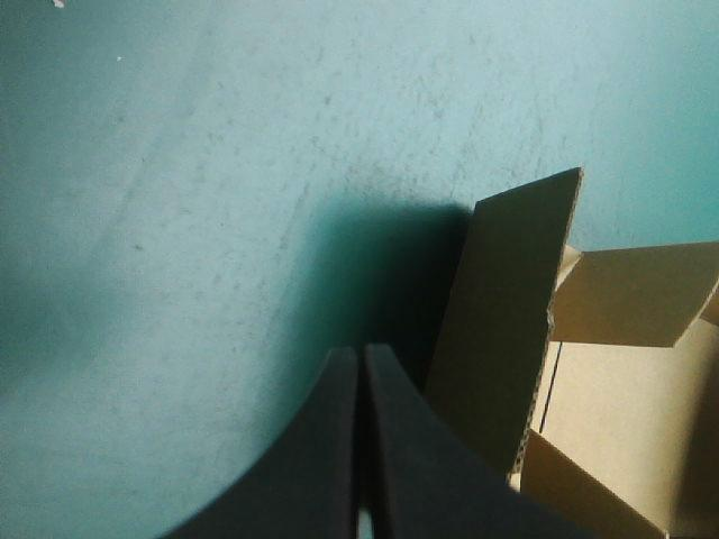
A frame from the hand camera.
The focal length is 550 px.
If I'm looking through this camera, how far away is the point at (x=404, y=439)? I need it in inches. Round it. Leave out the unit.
3
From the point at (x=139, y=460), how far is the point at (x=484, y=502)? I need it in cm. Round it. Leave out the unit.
20
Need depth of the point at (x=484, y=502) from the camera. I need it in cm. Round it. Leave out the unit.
6
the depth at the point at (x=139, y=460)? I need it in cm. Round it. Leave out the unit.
23
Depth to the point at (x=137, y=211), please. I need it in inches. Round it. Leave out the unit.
9
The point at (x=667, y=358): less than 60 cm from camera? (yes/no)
Yes
